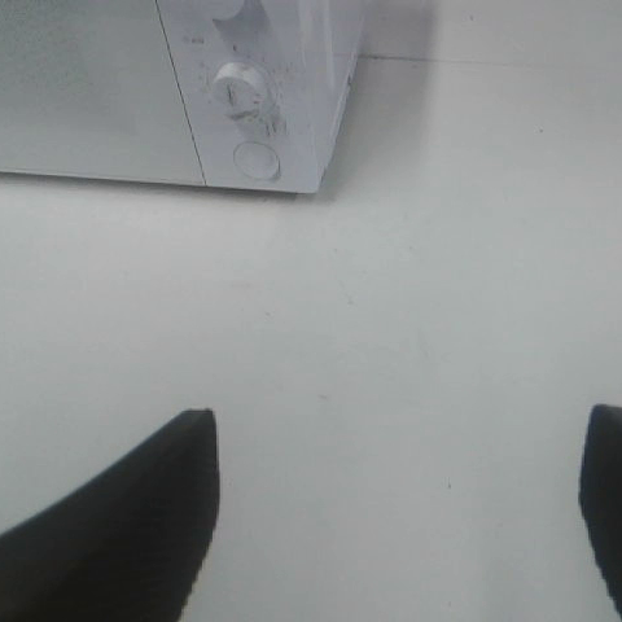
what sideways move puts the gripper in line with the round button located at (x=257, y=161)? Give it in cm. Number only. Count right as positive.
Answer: -10.2
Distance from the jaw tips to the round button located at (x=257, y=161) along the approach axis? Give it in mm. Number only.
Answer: 407
